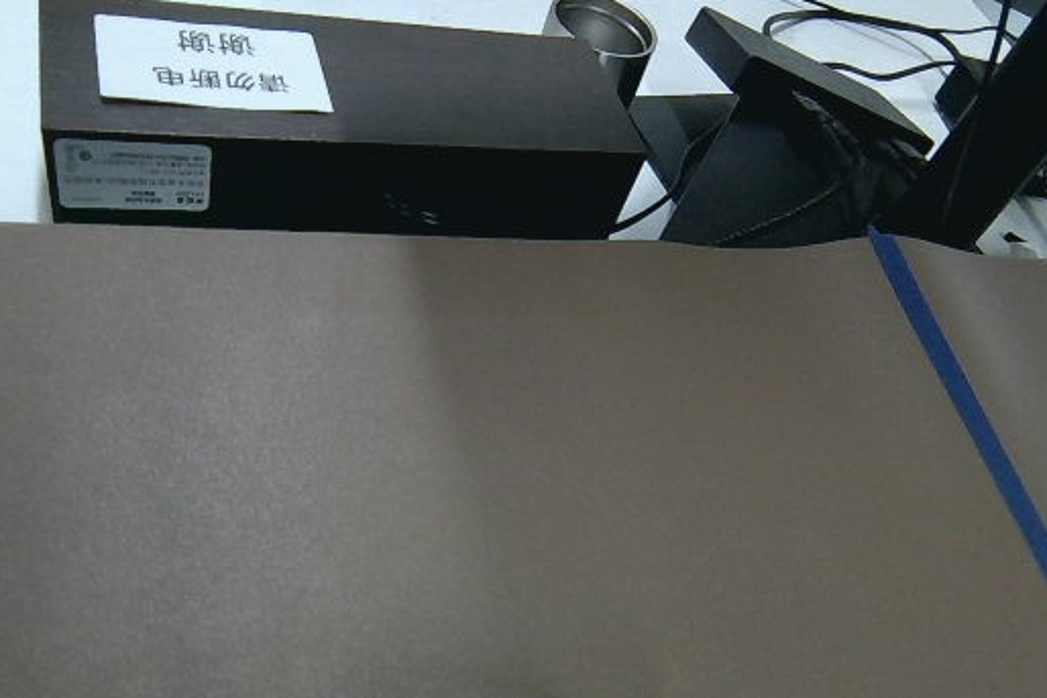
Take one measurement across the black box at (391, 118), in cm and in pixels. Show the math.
True size: about 22.0 cm
Opposite edges: (41, 105), (632, 127)
Size in the image = sqrt((632 - 41)^2 + (127 - 105)^2) = 591 px
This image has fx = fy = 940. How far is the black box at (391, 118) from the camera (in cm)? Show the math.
Depth = focal length * true size / size in the image = 940 * 22.0 / 591 = 35.0 cm
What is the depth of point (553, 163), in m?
0.37
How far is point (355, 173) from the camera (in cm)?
34.5
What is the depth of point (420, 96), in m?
0.36
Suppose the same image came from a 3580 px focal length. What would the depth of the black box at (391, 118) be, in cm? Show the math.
Depth = focal length * true size / size in the image = 3580 * 22.0 / 591 = 133.3 cm
